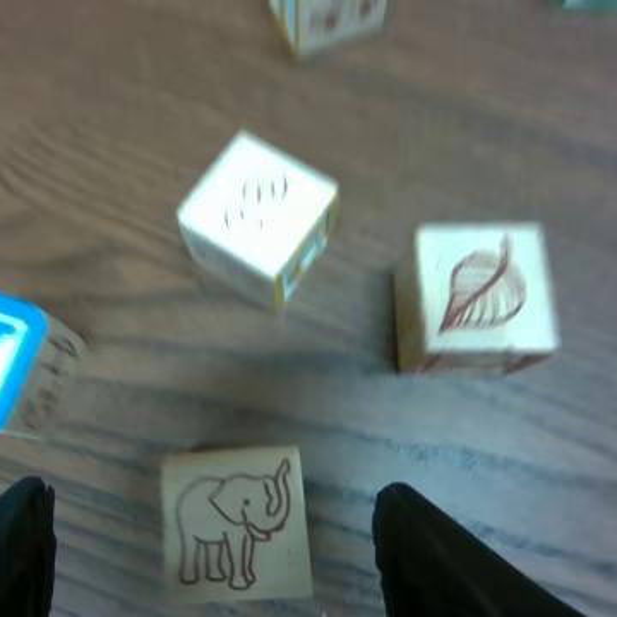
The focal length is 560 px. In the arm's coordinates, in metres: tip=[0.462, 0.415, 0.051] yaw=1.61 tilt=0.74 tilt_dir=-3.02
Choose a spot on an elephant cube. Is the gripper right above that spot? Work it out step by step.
Elephant cube: at (230, 489)
Where the gripper would land: (236, 505)
Gap right in the image ~ -0.001 m
Gap up in the image ~ 0.003 m
Image right, in the arm's axes = (cos(yaw), sin(yaw)) = (cos(1.61), sin(1.61)) = (-0.039, 0.999)
Image up, in the arm's axes = (-sin(yaw), cos(yaw)) = (-0.999, -0.039)
Move = gap right * image right + gap up * image up = -0.001 * (-0.039, 0.999) + 0.003 * (-0.999, -0.039) = (-0.003, -0.001) m
Target = tip + move = (0.462, 0.415) + (-0.003, -0.001) = (0.459, 0.414) m
Length of the move = sqrt((-0.003)**2 + (-0.001)**2) = 0.003 m
Lined up (within 0.02 m)? 0.003 < 0.02, so yes
